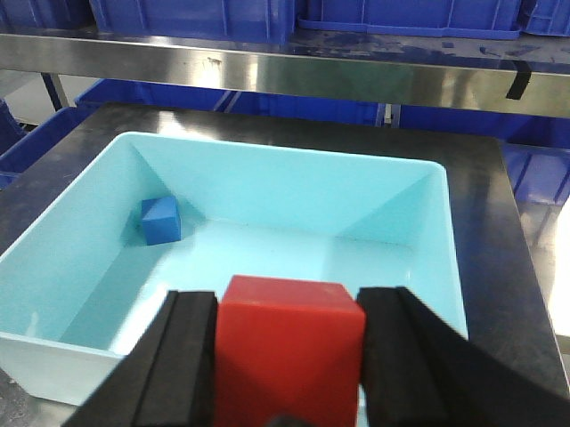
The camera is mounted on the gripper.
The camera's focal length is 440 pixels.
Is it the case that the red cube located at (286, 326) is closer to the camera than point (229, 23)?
Yes.
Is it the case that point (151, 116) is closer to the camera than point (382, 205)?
No.
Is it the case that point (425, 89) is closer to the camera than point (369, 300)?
No.
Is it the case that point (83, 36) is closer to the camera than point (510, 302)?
No.
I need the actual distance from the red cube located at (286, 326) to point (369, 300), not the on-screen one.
2.0 cm.
